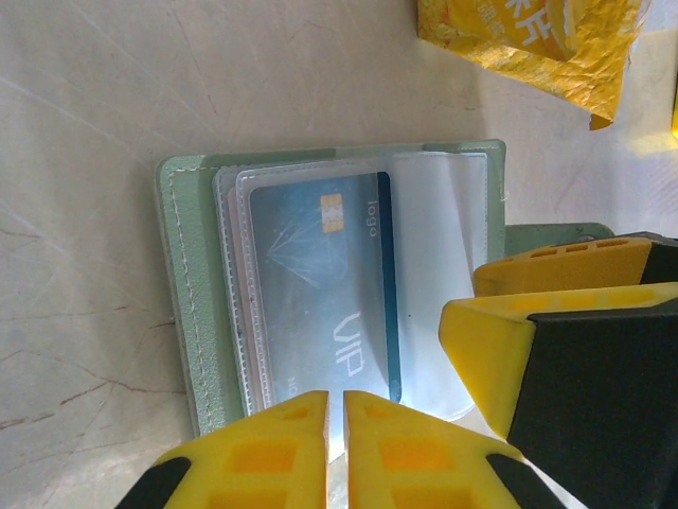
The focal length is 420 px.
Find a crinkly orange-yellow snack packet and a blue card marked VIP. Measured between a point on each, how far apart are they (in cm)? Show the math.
Crinkly orange-yellow snack packet: at (564, 47), depth: about 11.0 cm
Blue card marked VIP: at (323, 232), depth: about 12.1 cm
Gap in the image plane: about 8.1 cm
Depth gap = 12.1 - 11.0 = 1.1 cm
Distance = sqrt(gap in the image plane^2 + depth gap^2) = sqrt(8.1^2 + 1.1^2) = 8.2 cm
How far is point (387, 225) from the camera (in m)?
0.139
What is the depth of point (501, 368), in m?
0.107
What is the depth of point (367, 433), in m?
0.071
